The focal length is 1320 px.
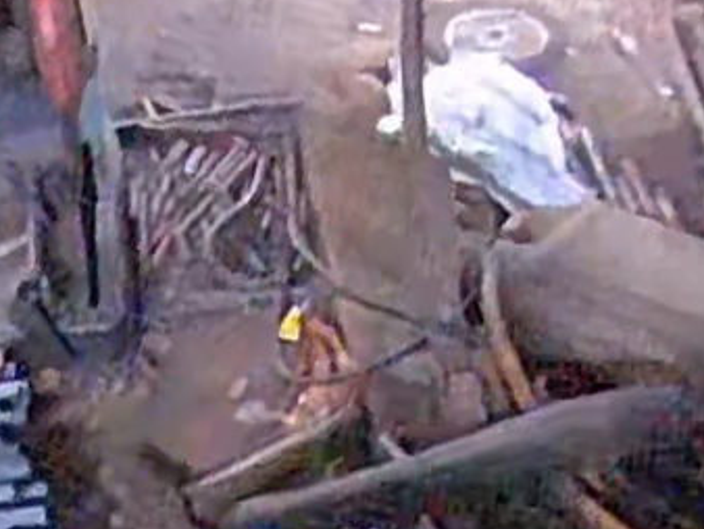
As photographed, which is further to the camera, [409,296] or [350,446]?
[409,296]

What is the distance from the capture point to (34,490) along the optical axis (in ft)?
3.669

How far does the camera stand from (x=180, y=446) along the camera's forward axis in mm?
1389

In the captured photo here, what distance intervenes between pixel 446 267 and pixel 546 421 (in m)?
0.459

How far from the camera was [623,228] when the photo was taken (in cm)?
138.0

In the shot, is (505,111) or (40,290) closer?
(40,290)

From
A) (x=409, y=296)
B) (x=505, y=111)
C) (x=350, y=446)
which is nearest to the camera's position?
(x=350, y=446)

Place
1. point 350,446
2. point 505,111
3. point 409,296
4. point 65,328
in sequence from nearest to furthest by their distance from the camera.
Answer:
1. point 350,446
2. point 65,328
3. point 409,296
4. point 505,111

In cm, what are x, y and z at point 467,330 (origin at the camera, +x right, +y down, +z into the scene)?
(10.7, 6.1, 122.7)

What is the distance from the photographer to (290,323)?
145.2cm

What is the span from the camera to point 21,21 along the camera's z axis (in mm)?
1316

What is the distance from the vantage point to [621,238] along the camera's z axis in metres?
1.368

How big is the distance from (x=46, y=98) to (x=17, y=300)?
9.29 inches

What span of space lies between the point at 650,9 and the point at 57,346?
1089 millimetres

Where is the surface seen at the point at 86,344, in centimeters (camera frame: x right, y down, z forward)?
(-28.1, 8.4, 137.7)

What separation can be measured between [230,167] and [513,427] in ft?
2.530

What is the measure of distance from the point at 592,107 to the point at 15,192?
83.8cm

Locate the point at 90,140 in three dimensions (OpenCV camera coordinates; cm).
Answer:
(-32.7, -15.5, 164.8)

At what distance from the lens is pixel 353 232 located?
1.488 meters

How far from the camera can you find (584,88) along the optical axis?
1.818 m

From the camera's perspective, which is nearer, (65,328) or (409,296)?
(65,328)

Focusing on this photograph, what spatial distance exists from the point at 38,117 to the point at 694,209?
0.803 m

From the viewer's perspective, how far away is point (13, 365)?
1.328 m
